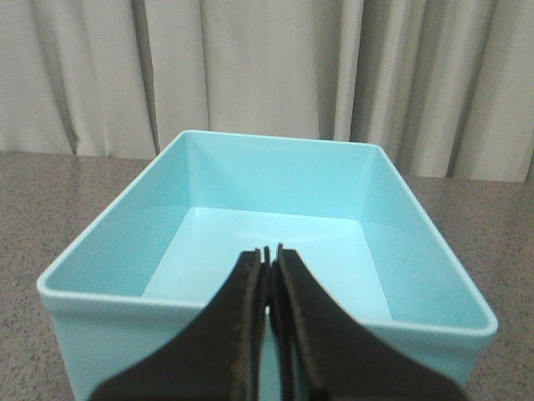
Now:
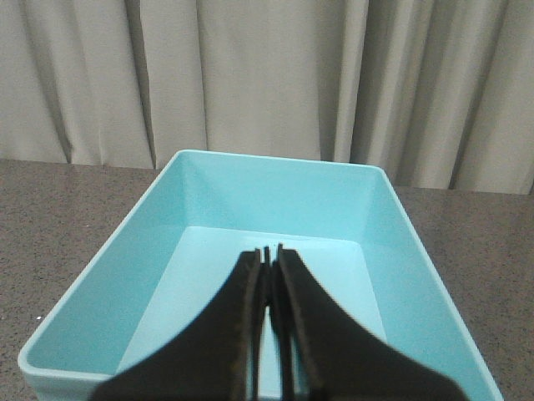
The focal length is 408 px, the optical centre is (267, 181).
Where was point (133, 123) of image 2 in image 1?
[138, 113]
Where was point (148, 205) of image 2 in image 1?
[155, 175]
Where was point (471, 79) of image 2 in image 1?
[465, 68]
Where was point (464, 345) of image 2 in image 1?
[460, 279]
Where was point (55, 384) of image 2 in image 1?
[72, 306]
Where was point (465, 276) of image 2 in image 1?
[463, 250]
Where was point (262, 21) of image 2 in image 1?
[262, 13]
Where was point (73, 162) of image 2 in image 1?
[79, 153]
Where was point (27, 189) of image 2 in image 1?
[35, 176]
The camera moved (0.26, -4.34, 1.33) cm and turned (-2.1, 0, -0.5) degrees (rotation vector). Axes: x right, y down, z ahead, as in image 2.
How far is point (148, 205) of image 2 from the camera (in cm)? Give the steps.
In image 1: (155, 175)
Lens distortion: small
Corrected for the turn = (155, 175) rotated by (2.1, 0, 0.5) degrees = (155, 159)
Shift in y = 159 - 205 = -46 px
Pixels from centre = 159 - 181 = -22 px
Depth = (focal length * move down - pixels from centre * move ahead) / shift = (408 * (-4.34) - (-22) * 1.33) / (-46) = (-1770.72 - (-29.26)) / (-46) = -1741.46 / (-46) = 37.9 cm
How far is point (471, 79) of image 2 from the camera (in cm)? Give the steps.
In image 1: (465, 68)
Lens distortion: small
Corrected for the turn = (465, 68) rotated by (2.1, 0, 0.5) degrees = (468, 53)
Shift in y = 53 - 79 = -26 px
Pixels from centre = 53 - 181 = -128 px
Depth = (focal length * move down - pixels from centre * move ahead) / shift = (408 * (-4.34) - (-128) * 1.33) / (-26) = (-1770.72 - (-170.24)) / (-26) = -1600.48 / (-26) = 61.6 cm
